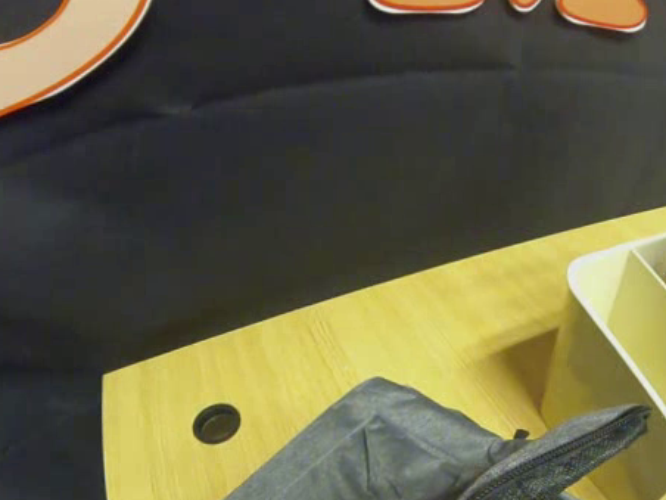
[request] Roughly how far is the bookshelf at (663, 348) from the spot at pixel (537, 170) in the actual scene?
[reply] 32.5 cm
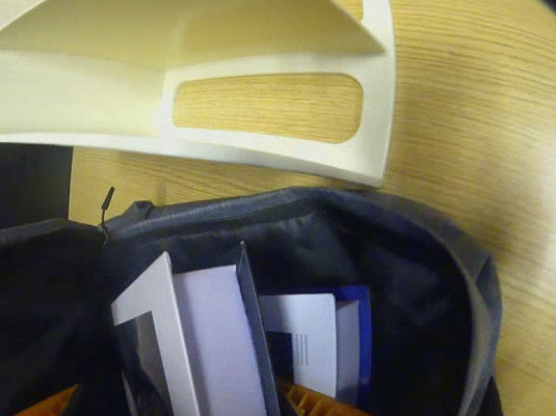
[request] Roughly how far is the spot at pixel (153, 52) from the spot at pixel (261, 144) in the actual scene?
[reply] 12.7 cm
